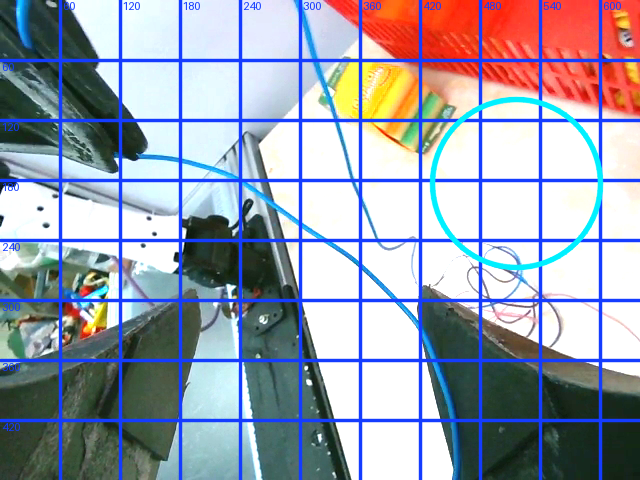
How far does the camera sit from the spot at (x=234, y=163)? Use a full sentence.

The distance between the camera and the spot at (x=234, y=163) comes out to 30.4 inches.

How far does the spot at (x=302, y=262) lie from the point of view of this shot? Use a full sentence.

Seen from the camera, the spot at (x=302, y=262) lies at a depth of 22.4 inches.

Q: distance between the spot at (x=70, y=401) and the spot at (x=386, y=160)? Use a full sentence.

The spot at (x=386, y=160) lies at a distance from the spot at (x=70, y=401) of about 19.1 inches.

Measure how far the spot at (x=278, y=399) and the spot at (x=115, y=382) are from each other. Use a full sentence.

As the crow flies, the spot at (x=278, y=399) to the spot at (x=115, y=382) is 18.4 inches.

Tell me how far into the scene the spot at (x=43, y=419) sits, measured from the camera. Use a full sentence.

The spot at (x=43, y=419) has a depth from the camera of 2.4 inches.

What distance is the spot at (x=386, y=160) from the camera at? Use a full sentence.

Seen from the camera, the spot at (x=386, y=160) lies at a depth of 20.3 inches.

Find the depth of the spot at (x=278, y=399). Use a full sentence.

Measured from the camera, the spot at (x=278, y=399) is 20.3 inches away.

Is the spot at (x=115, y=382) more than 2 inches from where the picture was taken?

yes

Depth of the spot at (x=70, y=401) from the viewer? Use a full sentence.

The image puts the spot at (x=70, y=401) at a depth of 2.7 inches.

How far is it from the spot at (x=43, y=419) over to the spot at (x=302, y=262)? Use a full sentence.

The spot at (x=43, y=419) and the spot at (x=302, y=262) are 19.9 inches apart.

